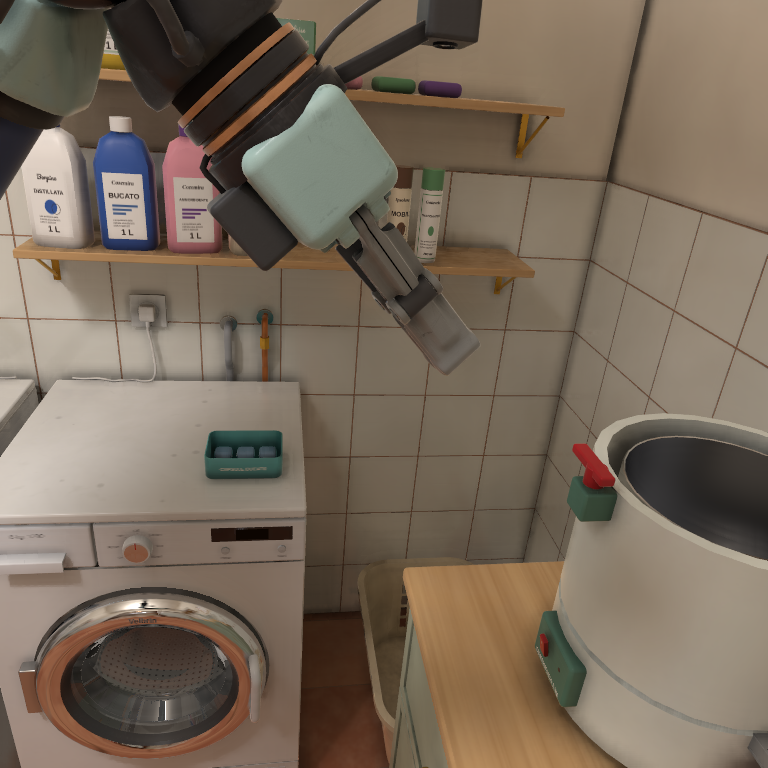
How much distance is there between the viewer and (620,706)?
74.0 cm

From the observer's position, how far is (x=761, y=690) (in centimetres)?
65.6

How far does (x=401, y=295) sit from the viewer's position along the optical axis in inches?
11.95

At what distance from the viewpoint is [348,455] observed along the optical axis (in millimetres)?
1815

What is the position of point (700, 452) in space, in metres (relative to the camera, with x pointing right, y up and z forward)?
(0.434, -0.094, 0.866)

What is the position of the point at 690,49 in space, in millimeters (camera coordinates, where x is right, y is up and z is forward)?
(618, 675, 1274)

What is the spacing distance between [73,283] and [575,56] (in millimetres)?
1282

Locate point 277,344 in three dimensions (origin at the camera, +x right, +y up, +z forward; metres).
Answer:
(-0.276, 0.102, 1.636)

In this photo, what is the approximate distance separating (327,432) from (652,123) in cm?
110.3

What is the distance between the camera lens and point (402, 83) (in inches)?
49.25

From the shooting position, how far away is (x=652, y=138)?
55.19 inches

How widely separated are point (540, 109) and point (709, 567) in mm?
992

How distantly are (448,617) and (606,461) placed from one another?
37.6cm

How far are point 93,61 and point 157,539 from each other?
1.027 m

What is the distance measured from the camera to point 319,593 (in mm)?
2027

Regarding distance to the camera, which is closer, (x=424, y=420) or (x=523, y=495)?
(x=424, y=420)

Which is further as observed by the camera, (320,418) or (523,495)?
(523,495)

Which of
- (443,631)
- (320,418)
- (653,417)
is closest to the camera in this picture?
(653,417)

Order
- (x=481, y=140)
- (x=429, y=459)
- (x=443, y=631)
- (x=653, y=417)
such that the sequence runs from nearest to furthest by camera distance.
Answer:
1. (x=653, y=417)
2. (x=443, y=631)
3. (x=481, y=140)
4. (x=429, y=459)

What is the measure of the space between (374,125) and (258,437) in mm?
755

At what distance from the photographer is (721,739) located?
691mm

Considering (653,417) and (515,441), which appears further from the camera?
(515,441)

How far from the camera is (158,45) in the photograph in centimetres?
23.0
